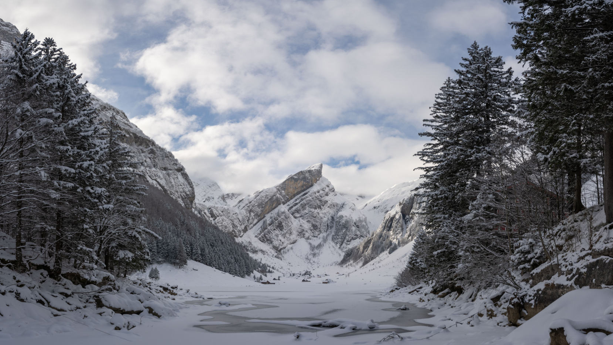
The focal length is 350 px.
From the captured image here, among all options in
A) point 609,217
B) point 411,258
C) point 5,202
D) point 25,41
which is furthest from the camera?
point 411,258

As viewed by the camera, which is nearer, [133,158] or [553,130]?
[553,130]

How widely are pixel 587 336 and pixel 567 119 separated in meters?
6.42

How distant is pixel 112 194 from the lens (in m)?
19.9

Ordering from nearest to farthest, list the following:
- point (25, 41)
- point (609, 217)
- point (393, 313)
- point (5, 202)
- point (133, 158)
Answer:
point (609, 217) < point (5, 202) < point (25, 41) < point (393, 313) < point (133, 158)

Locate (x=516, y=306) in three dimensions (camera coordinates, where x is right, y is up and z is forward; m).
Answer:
(6.31, -4.02, 10.28)

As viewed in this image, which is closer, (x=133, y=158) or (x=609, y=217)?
(x=609, y=217)

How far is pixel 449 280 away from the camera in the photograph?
20.2 meters

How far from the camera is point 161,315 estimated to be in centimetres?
1586

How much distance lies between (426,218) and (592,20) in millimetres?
15063

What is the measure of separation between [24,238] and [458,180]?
68.7ft

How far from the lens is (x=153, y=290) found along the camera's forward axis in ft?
80.4

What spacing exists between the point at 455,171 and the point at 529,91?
8.59m

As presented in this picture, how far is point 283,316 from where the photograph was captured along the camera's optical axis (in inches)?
701

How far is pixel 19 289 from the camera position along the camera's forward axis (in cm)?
1135

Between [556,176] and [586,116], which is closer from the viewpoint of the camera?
[586,116]

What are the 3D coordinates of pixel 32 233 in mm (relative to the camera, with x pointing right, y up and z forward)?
(-11558, -2590, 14626)

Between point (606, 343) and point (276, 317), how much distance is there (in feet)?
47.3

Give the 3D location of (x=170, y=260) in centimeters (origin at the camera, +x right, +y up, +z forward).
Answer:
(-2380, -1553, 6048)

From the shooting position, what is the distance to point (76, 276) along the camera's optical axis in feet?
47.1

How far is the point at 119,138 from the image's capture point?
2410cm

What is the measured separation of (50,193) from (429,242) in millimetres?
18441

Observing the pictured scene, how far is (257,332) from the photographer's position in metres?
12.6
